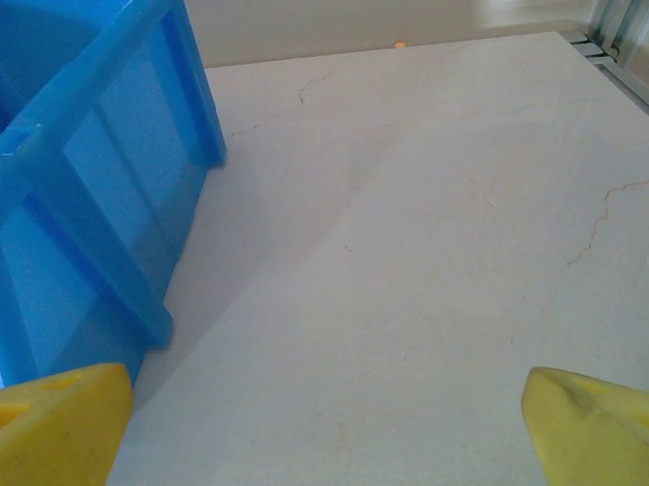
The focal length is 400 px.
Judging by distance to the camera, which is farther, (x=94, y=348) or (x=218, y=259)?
(x=218, y=259)

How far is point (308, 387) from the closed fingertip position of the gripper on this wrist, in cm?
8.1

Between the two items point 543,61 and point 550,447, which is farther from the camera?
point 543,61

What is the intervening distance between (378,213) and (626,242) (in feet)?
0.427

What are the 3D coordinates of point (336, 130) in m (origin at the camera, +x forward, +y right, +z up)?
(0.296, 0.010, 0.084)

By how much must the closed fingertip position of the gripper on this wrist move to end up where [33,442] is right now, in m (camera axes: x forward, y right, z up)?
(-0.029, -0.049, 0.001)

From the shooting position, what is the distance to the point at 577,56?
343 millimetres

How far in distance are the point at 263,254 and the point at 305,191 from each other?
0.180ft

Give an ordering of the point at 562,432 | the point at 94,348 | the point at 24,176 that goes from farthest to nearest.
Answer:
the point at 94,348, the point at 24,176, the point at 562,432

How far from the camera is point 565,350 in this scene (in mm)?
170

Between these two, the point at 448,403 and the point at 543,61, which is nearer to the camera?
the point at 448,403

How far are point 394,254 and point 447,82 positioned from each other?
0.194m

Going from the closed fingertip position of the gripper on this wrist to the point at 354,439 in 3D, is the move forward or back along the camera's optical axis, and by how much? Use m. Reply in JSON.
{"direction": "forward", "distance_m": 0.060}

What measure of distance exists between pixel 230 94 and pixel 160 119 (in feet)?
0.520

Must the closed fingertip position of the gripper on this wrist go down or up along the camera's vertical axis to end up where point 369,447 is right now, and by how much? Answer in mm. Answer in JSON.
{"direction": "down", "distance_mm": 45}

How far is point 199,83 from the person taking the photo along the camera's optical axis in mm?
233

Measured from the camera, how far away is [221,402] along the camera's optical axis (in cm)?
16.8

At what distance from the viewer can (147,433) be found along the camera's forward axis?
16.2cm

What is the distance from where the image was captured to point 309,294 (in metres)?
0.201

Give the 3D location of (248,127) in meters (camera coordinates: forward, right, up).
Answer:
(0.308, -0.057, 0.090)

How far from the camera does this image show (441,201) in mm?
237

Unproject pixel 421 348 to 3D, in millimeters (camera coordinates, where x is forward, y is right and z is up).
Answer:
(177, 44, -47)

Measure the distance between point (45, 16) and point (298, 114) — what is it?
16.9cm

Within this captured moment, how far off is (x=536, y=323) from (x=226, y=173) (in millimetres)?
205

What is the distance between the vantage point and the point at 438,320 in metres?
0.185

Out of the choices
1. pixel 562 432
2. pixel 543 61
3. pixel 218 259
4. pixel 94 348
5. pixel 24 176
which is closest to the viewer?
pixel 562 432

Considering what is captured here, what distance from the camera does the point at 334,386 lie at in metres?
0.169
